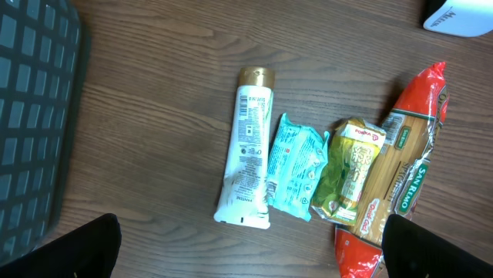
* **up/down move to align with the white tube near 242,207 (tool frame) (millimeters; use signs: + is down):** 154
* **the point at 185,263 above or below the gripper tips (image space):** below
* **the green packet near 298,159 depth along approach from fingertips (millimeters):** 223
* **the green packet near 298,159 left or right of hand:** right
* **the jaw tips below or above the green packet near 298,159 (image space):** below
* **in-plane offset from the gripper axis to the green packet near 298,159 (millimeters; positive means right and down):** 69, 102
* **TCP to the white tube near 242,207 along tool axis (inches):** 7.4
